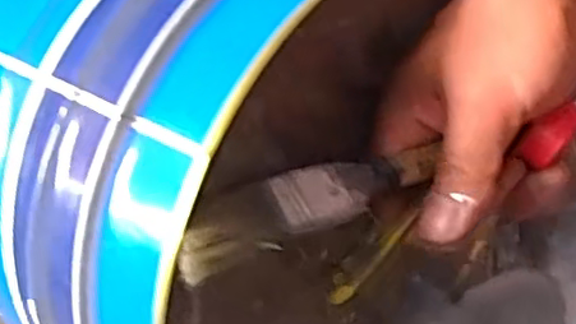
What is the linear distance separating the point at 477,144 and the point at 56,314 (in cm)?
17.6

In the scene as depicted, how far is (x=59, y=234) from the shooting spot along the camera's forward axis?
292 millimetres

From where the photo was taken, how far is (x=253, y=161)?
28.1 cm

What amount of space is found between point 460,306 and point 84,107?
0.235m

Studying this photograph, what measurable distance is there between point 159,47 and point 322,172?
7.6 centimetres

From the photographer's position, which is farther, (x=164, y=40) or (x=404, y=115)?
(x=404, y=115)

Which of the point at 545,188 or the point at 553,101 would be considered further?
the point at 545,188

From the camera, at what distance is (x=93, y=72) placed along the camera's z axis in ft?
0.926

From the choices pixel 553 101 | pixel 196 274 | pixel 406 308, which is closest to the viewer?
pixel 196 274

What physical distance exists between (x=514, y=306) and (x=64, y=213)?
0.247 m

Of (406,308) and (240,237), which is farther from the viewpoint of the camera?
(406,308)

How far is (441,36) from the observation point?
29.5 centimetres

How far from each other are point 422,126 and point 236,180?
0.260 ft

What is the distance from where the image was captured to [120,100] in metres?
0.270

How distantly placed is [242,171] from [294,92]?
0.037m

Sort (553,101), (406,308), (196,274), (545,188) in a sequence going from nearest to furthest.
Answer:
(196,274), (553,101), (545,188), (406,308)

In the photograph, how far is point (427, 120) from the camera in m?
0.304

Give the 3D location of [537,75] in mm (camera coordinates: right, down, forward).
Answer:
(87, -30, 276)

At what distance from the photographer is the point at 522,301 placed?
0.415m

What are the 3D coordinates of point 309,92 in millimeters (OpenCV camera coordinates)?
(8, -27, 297)

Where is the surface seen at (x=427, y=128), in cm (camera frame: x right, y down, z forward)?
(5.4, -1.3, 30.6)

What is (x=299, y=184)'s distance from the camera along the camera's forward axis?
0.283 meters

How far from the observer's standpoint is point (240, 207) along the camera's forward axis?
10.42 inches
